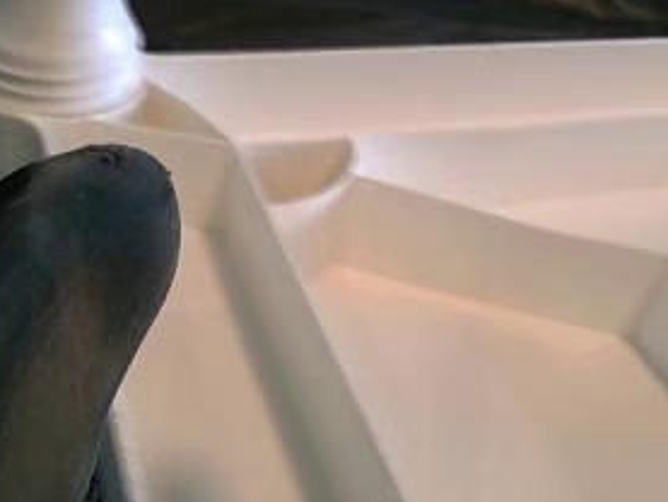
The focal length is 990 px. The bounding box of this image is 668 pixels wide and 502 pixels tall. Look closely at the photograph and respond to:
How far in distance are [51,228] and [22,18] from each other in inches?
8.65

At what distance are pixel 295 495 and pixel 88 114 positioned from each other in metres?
0.13

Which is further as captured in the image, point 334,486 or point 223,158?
point 223,158

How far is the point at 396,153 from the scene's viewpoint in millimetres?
311

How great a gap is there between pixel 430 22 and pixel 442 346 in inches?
9.17

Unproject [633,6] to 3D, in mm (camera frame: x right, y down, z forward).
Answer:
(157, -127, 494)

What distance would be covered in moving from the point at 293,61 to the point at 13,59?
0.298ft

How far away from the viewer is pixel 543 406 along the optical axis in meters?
0.25

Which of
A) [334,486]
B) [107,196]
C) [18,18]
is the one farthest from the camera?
[18,18]

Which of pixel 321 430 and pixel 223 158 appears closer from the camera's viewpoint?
pixel 321 430

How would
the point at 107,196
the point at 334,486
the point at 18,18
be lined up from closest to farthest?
the point at 107,196 → the point at 334,486 → the point at 18,18

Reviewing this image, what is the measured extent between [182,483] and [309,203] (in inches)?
3.76

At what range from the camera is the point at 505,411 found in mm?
245

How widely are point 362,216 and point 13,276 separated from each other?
20.5 centimetres

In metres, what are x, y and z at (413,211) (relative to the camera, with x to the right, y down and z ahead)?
(0.023, -0.011, 0.271)

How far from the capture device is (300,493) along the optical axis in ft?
0.69

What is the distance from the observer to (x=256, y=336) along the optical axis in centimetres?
24.6

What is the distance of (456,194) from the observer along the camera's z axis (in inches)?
12.60

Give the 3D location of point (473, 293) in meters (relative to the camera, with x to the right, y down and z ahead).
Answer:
(0.039, 0.011, 0.273)

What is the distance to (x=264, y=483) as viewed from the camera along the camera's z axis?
0.21m

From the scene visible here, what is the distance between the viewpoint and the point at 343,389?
8.84 inches

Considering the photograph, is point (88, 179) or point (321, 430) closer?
point (88, 179)

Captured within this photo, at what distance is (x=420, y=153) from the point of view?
1.030ft
